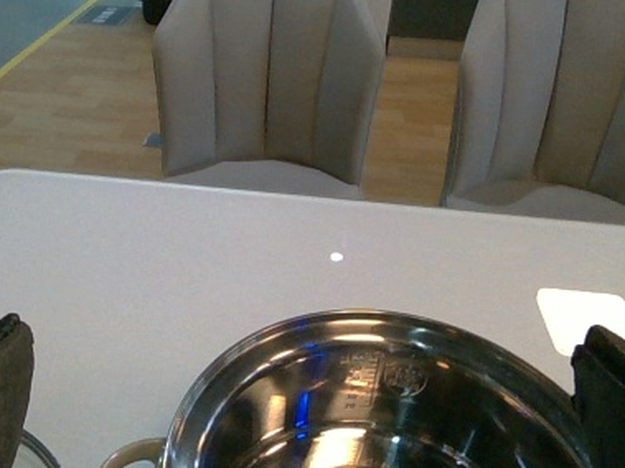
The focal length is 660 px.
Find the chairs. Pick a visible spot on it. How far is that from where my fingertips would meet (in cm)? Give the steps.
Where the fingertips would meet: at (296, 340), depth ≈ 10.2 cm
Chairs: at (269, 65), depth ≈ 145.1 cm
Ahead = object depth − fingertip depth = 145.1 − 10.2 = 134.9 cm
Right of the fingertips ≈ 5.8 cm
Down from the fingertips ≈ -32.4 cm
Total distance = √(ahead² + right² + down²) = √(134.9² + 5.8² + (-32.4)²) = 138.9 cm
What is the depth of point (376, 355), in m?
0.414
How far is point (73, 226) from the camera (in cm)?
76.8
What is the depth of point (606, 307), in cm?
66.4
